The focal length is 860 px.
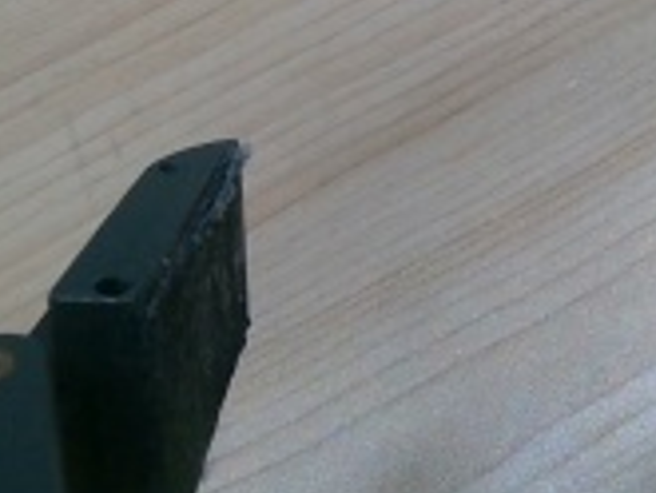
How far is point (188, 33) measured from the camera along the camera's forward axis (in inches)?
8.24

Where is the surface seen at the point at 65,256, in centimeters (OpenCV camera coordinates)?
(-5.5, 0.2, 18.7)

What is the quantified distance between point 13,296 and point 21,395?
125 mm

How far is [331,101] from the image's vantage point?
0.620ft

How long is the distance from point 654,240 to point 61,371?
0.116 metres

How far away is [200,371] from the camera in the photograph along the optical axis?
0.089 meters

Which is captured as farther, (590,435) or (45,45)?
(45,45)

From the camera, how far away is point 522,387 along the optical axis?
15.0 centimetres

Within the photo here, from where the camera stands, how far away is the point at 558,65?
7.04 inches

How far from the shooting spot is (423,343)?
15.8 cm

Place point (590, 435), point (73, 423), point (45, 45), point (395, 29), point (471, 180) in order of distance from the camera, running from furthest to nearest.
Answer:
point (45, 45) > point (395, 29) > point (471, 180) > point (590, 435) > point (73, 423)

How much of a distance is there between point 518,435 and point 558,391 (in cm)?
1.0

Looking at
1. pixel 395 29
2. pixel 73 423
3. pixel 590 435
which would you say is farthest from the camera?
pixel 395 29

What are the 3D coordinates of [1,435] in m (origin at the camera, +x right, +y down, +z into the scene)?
(-0.023, 0.013, 0.064)

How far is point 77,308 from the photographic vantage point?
0.240 feet

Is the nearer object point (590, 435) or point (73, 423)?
point (73, 423)

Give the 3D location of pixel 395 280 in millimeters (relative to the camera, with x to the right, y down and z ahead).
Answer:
(13, 6, 165)

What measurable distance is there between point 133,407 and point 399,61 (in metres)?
0.130

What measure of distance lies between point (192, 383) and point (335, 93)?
115 mm

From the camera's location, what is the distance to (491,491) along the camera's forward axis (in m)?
0.143

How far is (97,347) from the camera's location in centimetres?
7.4

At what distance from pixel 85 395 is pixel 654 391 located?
0.102 m

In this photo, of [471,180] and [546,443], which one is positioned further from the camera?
[471,180]
